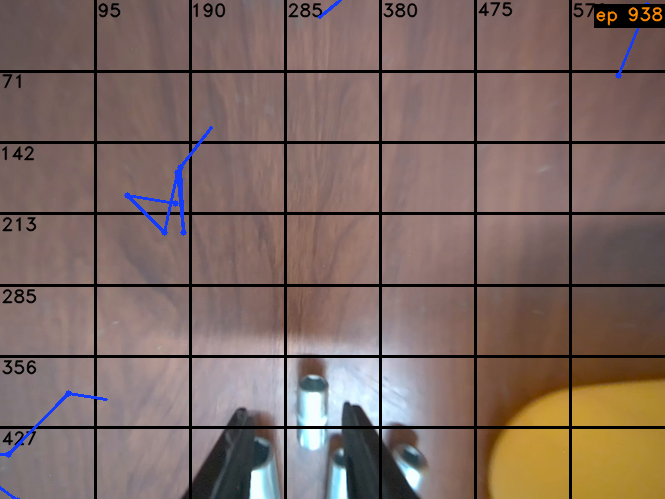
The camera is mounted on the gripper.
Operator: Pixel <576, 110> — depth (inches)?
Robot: ~4.8 inches
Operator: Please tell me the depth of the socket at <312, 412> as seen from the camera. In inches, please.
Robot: ~4.9 inches
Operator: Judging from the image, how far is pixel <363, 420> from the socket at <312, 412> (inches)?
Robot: ~2.0 inches
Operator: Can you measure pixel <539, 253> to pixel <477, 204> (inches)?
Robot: ~1.3 inches
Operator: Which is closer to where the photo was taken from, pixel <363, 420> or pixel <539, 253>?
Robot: pixel <363, 420>
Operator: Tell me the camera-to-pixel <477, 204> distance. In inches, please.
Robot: ~4.9 inches
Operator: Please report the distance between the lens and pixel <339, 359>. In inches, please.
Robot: ~5.1 inches
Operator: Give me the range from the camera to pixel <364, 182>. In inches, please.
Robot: ~4.7 inches
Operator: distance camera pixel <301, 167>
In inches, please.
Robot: ~4.6 inches
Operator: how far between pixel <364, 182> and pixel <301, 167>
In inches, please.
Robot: ~1.1 inches
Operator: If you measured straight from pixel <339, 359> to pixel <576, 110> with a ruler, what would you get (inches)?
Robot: ~5.3 inches
